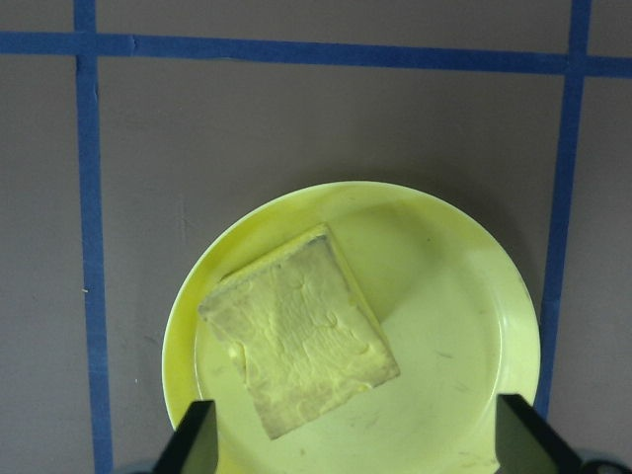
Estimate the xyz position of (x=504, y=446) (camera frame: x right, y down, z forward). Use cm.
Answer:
(5.6, 6.4, 13.9)

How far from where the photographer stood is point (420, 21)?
215mm

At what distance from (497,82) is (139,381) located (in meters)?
0.23

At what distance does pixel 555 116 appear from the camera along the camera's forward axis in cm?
22.6

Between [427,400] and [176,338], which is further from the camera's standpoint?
[427,400]

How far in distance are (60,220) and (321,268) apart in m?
0.14

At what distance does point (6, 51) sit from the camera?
209 mm

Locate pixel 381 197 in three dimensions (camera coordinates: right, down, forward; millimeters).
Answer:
(29, -19, 214)

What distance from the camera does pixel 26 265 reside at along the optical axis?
224 millimetres

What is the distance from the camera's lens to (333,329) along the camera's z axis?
0.17m

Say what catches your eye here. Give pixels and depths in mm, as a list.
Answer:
- yellow block (301,331): 175 mm

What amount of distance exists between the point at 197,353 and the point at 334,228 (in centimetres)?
9.3

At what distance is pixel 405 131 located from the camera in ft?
0.73

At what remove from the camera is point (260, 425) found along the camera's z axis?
0.24m

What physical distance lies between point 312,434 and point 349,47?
7.74 inches

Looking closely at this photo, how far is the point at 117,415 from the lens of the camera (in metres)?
0.24

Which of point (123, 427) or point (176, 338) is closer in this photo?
point (176, 338)
